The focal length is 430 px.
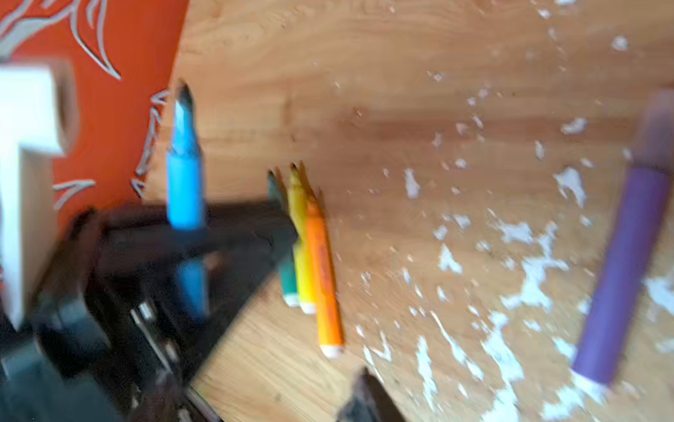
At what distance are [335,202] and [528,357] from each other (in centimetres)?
16.7

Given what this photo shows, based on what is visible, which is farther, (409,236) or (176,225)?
(409,236)

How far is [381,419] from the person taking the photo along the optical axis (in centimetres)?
8.5

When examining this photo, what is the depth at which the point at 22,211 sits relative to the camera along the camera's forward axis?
0.137 meters

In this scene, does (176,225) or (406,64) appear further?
(406,64)

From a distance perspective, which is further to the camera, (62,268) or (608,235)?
(608,235)

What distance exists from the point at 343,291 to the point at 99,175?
0.487 meters

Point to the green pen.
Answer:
(289, 275)

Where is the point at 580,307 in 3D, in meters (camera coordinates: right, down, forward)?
(0.116, 0.042, 0.244)

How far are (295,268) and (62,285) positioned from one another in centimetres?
23.2

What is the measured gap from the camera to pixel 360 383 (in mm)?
99

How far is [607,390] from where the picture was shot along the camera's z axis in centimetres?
23.4

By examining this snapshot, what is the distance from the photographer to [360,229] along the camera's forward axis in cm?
34.4

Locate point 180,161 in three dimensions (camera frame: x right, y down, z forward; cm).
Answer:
(-6.2, -1.8, 16.2)

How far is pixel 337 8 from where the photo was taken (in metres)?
0.401

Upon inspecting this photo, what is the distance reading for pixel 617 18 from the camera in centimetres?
24.8

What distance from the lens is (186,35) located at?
2.089 feet

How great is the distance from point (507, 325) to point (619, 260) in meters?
0.065
